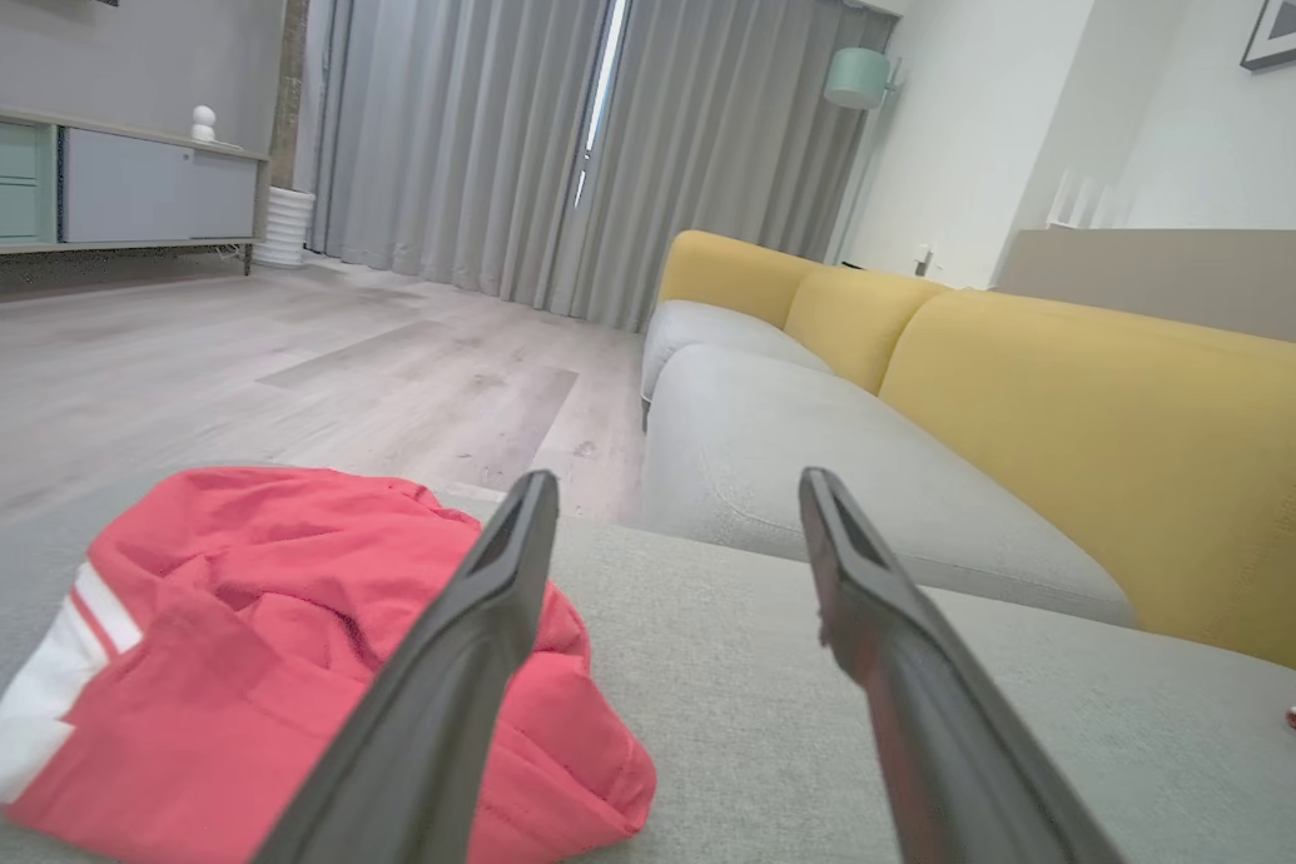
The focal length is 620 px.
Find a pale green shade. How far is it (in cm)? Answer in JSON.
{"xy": [859, 70], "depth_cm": 286.4}
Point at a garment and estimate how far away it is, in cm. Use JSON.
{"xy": [269, 567], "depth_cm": 28.2}
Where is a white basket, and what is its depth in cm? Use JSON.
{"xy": [276, 252], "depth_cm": 276.7}
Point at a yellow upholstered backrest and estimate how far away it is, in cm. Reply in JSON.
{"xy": [1250, 465], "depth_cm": 68.5}
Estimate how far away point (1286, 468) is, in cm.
65.4
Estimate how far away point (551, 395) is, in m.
2.03
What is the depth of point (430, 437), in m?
1.46
